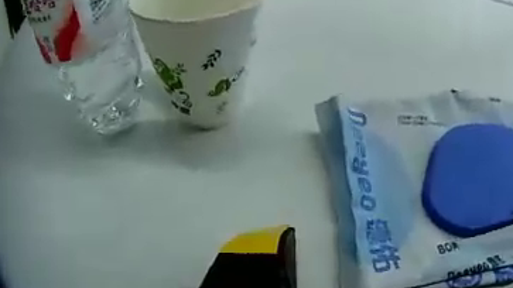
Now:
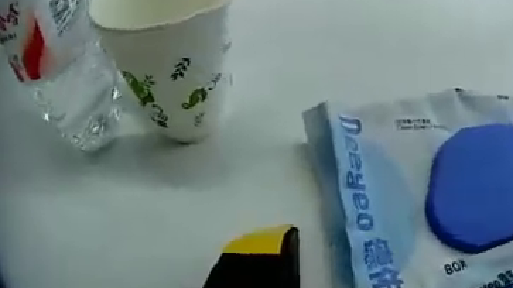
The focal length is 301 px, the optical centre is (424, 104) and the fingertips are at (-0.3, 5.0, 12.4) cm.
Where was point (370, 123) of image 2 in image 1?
[375, 117]
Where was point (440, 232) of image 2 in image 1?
[435, 216]
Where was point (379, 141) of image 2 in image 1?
[382, 134]
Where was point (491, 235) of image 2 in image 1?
[481, 221]
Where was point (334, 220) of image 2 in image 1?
[341, 199]
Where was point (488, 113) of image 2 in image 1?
[481, 114]
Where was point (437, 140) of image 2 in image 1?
[434, 135]
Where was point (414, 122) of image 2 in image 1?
[414, 118]
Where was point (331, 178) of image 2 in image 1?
[339, 162]
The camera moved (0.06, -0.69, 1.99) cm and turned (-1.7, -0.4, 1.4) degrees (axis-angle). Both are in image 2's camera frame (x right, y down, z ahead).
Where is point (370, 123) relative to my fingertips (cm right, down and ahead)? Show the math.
In image 1: (375, 117)
Lens distortion: small
Without the rotation = (375, 117) rotated by (1.7, 0.4, -1.4) degrees = (377, 109)
Parallax in y = 109 - 123 = -14 px
Pixels from centre = 109 - 104 = 5 px
Depth = (focal length × move down - pixels from centre × move ahead) / parallax = (301 × (-0.69) - 5 × 1.99) / (-14) = (-207.69 - 9.95) / (-14) = -217.64 / (-14) = 15.5 cm
Right of the camera = (x - centre x) × depth / focal length = (370 - 424) × 15.5 / 301 = -2.8 cm
Down from the camera = (y - centre y) × depth / focal length = (123 - 104) × 15.5 / 301 = 1.0 cm
From the fingertips = (right, down, depth) - fingertips = (-2.8, 1.0, 15.5) - (-0.3, 5.0, 12.4) = (-2.5, -4.0, 3.1) cm
Would the fingertips close on that exact spot? no
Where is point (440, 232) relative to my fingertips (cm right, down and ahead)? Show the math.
In image 1: (435, 216)
Lens distortion: too large to triangulate
Estimated depth ≈ 14.0 cm
Right of the camera ≈ 0.8 cm
Down from the camera ≈ 6.4 cm
From the fingertips = (right, down, depth) - fingertips = (0.8, 6.4, 14.0) - (-0.3, 5.0, 12.4) = (1.1, 1.4, 1.6) cm
Would the fingertips close on that exact spot? no
